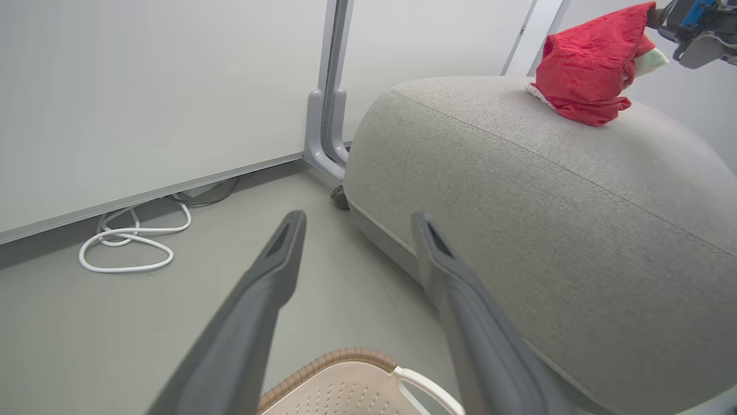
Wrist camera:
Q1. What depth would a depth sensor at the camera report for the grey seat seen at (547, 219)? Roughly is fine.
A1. 30 cm

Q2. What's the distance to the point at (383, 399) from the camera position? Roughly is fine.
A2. 28 cm

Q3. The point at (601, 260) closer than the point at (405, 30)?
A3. yes

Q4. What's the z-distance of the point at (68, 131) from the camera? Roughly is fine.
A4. 38 cm

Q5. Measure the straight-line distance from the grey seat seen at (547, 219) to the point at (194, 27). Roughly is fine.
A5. 56 cm

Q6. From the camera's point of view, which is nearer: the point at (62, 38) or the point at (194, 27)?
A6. the point at (62, 38)

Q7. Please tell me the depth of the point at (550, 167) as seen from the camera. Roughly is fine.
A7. 31 cm

